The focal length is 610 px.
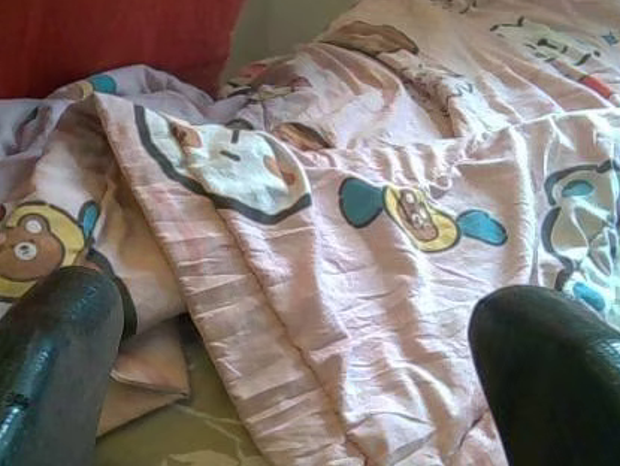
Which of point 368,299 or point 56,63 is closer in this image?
point 368,299

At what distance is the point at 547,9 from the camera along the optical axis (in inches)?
47.33

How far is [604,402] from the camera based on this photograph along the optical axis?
0.069 metres

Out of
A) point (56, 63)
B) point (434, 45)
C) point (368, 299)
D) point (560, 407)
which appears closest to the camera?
point (560, 407)

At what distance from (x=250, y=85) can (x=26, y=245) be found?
601mm

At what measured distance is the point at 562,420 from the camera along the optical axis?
7.7 centimetres

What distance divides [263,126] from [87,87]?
20.4 cm

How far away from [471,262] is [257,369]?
0.213 meters

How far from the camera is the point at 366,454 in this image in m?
0.362

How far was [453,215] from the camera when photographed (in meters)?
0.548

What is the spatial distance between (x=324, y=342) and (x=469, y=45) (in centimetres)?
74.5

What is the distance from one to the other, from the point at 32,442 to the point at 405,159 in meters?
0.569

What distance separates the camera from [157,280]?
0.393 m

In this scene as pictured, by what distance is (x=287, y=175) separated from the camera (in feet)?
1.562

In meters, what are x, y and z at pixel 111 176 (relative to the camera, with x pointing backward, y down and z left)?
(-0.427, -0.040, 0.144)

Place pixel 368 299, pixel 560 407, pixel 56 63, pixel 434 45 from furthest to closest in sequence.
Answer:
1. pixel 434 45
2. pixel 56 63
3. pixel 368 299
4. pixel 560 407

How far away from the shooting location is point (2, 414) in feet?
0.189

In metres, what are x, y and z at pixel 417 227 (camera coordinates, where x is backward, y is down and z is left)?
(-0.523, -0.004, -0.089)

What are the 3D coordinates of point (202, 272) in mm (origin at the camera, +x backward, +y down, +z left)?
(-400, 27, 73)

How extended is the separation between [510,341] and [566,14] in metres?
1.264

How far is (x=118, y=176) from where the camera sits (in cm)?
42.8

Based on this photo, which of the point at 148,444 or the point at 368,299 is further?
the point at 368,299
